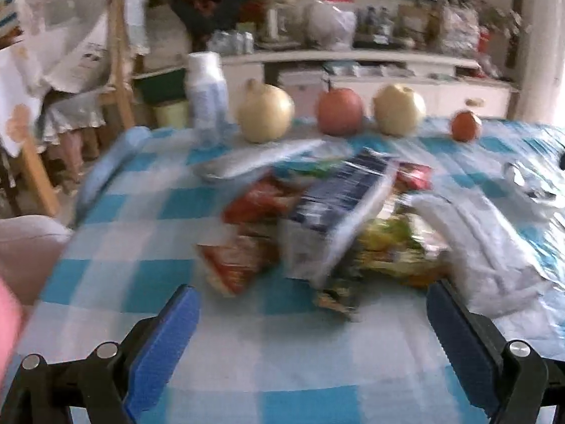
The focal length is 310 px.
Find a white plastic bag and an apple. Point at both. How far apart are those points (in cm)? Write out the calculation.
White plastic bag: at (482, 236), depth: about 22.6 cm
Apple: at (340, 111), depth: about 41.8 cm
Offset across the image: about 18.6 cm
Depth offset = 41.8 - 22.6 = 19.2 cm
Distance = sqrt(offset across the image^2 + depth offset^2) = sqrt(18.6^2 + 19.2^2) = 26.7 cm
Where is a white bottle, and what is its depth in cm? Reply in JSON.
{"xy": [207, 95], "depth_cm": 37.1}
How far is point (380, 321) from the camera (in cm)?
19.2
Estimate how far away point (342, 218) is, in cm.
18.5
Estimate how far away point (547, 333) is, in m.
0.165
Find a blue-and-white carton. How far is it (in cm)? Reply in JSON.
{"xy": [342, 201], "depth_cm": 19.9}
